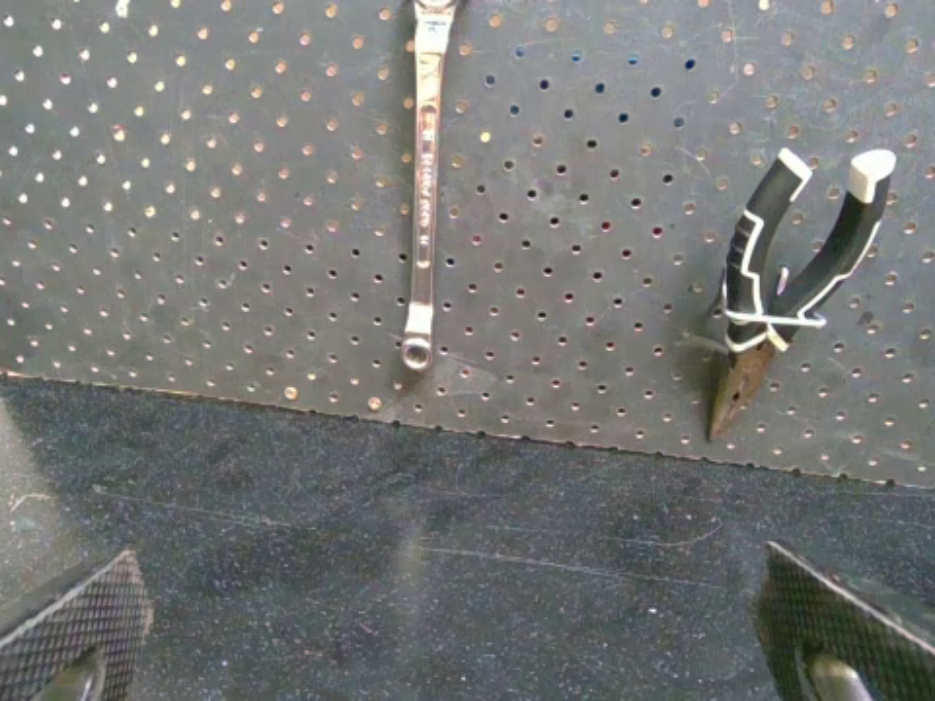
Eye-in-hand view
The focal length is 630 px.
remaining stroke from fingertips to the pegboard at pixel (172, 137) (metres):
0.269
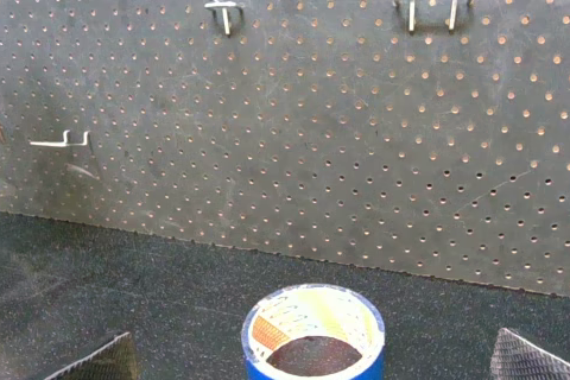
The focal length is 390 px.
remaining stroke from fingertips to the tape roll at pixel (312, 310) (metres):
0.153
